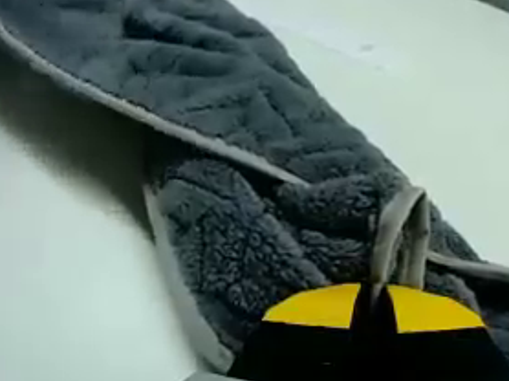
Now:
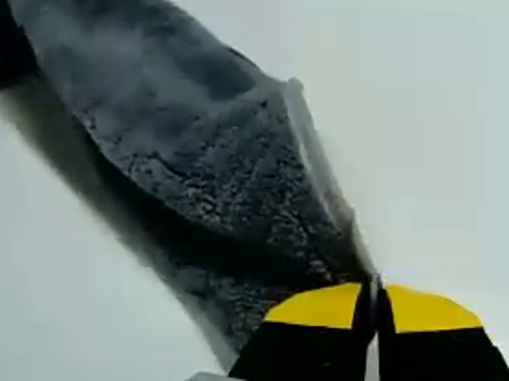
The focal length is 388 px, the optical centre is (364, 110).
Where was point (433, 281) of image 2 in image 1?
out of view
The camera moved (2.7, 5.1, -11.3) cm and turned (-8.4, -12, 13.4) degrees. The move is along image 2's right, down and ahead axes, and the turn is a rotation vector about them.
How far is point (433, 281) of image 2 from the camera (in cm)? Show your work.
In image 1: out of view, so can't triangulate
Estimated depth ≈ 15.7 cm
